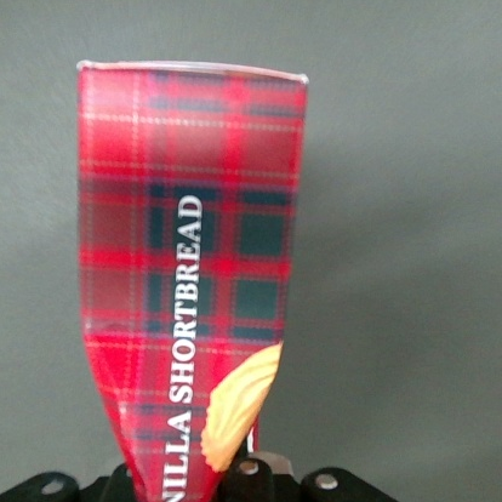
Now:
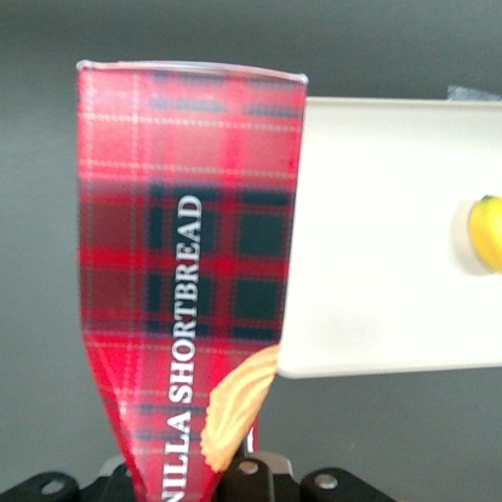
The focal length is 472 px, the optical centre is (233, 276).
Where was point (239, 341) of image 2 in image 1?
moved
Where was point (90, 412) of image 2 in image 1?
[489, 342]
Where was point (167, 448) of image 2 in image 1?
moved
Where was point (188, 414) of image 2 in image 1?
moved
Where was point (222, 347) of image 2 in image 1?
moved
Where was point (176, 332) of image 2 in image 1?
moved
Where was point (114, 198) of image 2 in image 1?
moved
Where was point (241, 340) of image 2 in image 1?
moved
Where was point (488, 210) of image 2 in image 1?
out of view
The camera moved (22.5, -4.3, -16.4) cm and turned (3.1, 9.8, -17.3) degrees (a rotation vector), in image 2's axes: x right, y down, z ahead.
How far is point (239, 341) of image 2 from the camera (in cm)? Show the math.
In image 1: it moved, so can't triangulate
Depth by eye ≈ 8.7 cm
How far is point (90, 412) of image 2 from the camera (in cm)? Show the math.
In image 1: (489, 342)
Lens distortion: small
With the camera's turn undone = (489, 342) rotated by (-3.1, -9.8, 17.3) degrees = (364, 420)
Parallax in x = 364 - 90 = 274 px
Pixels from centre = 364 - 233 = 131 px
Depth = (focal length × move right - pixels from centre × move ahead) / parallax = (472 × 22.5 - 131 × (-16.4)) / 274 = (10620 - (-2148.4)) / 274 = 12768.4 / 274 = 46.6 cm
